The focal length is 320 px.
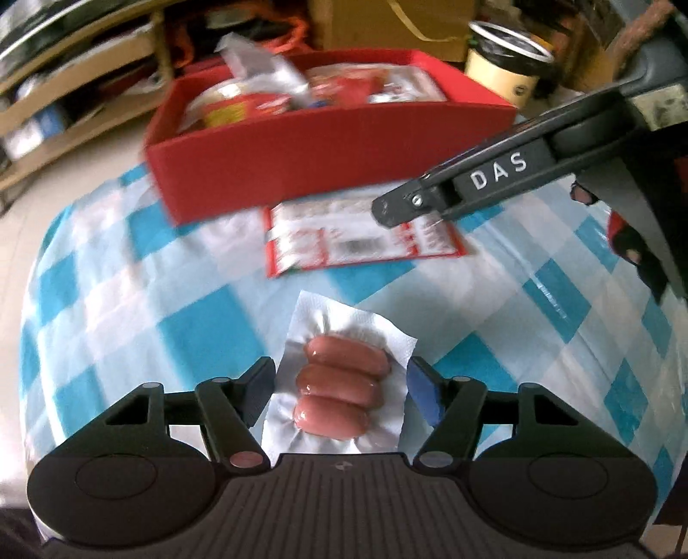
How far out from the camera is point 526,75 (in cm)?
64.0

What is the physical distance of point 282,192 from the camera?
0.22 metres

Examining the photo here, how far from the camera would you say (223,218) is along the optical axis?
222 mm

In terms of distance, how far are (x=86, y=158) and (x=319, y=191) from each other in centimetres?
91.9

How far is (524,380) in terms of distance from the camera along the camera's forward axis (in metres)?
0.18

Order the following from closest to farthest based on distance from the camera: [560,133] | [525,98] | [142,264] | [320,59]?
1. [560,133]
2. [142,264]
3. [320,59]
4. [525,98]

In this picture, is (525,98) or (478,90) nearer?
(478,90)

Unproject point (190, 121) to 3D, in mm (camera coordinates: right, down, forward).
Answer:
(-137, -152, 236)

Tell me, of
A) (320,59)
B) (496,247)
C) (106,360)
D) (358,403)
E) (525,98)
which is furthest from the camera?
(525,98)

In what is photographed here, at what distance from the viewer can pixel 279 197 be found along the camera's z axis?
0.23 m

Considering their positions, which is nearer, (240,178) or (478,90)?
(240,178)

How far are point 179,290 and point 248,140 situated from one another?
105 mm

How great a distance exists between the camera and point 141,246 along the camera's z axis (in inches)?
8.11

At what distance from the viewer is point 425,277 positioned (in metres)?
0.21

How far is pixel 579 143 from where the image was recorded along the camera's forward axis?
6.9 centimetres

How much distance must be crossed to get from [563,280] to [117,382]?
331mm

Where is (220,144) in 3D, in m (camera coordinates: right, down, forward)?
(-0.075, -0.090, 0.173)

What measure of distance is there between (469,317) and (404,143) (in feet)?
0.43

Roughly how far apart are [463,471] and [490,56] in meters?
0.98

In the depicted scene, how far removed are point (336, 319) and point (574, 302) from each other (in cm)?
19.5

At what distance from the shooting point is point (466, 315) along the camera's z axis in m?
0.20

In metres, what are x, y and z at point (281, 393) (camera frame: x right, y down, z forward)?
(-0.029, 0.048, 0.144)

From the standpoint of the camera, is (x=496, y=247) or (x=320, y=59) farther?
(x=320, y=59)
